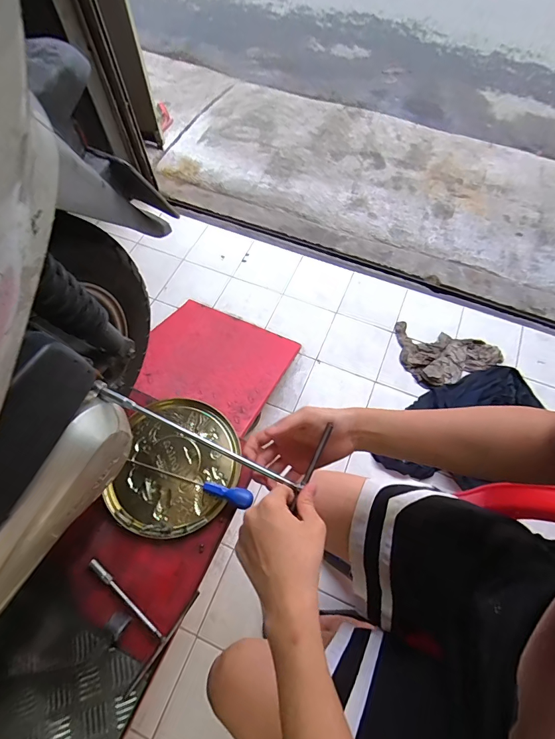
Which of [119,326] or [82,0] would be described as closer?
[119,326]

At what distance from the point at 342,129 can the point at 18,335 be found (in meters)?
2.105

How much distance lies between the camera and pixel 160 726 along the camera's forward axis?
2.651ft

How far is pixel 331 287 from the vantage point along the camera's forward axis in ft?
4.512

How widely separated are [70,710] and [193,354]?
79.3cm

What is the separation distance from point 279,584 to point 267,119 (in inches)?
88.54

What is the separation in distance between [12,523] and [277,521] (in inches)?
10.83

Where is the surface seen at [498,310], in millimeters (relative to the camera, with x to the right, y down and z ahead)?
(778, -207, 1331)

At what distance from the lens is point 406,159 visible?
1.818 meters

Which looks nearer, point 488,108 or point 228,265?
point 228,265

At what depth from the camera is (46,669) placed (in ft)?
1.933

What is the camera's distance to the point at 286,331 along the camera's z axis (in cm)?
125.7

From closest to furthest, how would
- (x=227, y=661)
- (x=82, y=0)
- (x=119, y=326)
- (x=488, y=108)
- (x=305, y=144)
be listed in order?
(x=227, y=661), (x=119, y=326), (x=82, y=0), (x=305, y=144), (x=488, y=108)

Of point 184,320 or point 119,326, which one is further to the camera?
point 184,320

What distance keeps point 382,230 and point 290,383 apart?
815 mm

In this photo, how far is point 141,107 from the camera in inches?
64.58

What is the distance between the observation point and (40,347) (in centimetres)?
36.2

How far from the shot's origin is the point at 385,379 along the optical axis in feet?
3.892

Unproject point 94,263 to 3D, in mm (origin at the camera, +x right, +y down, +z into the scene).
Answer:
(-254, -147, 524)

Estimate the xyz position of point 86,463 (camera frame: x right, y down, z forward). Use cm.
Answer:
(-23.3, 11.5, 46.1)

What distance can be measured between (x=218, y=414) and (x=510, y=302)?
1162 mm

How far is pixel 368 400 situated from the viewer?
1.163 m

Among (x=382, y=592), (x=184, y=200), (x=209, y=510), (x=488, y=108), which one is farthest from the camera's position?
(x=488, y=108)
